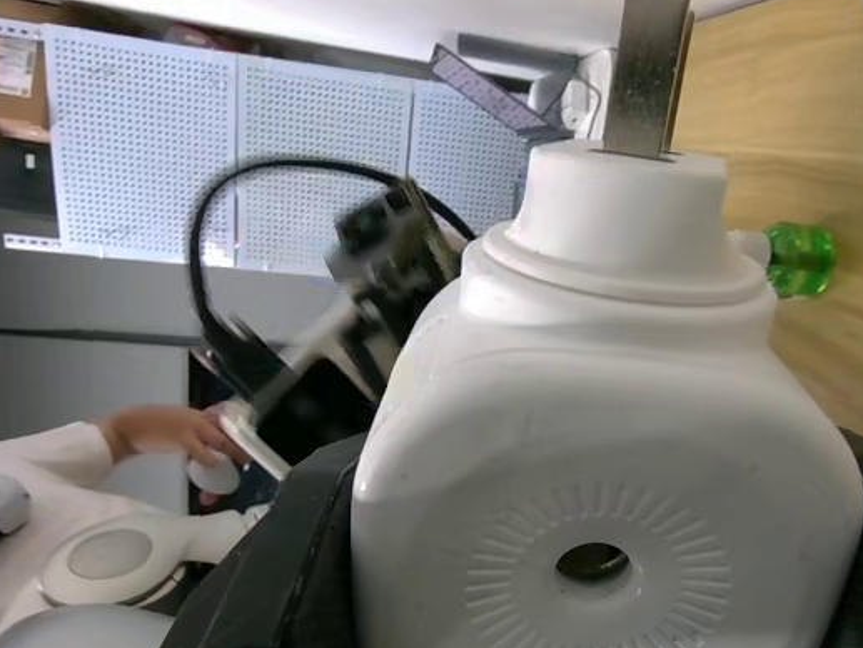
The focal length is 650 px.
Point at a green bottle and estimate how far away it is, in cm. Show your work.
Pixel: (800, 248)
Opposite edges: (799, 225), (802, 297)
Size in the image = √((802 − 799)² + (297 − 225)²) = 72 px
Actual size ≈ 4.2 cm
Distance from the camera = focal length × actual size / size in the image = 650 × 4.2 / 72 = 37.9 cm
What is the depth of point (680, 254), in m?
0.068
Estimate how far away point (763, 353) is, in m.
0.074
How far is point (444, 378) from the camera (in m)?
0.067
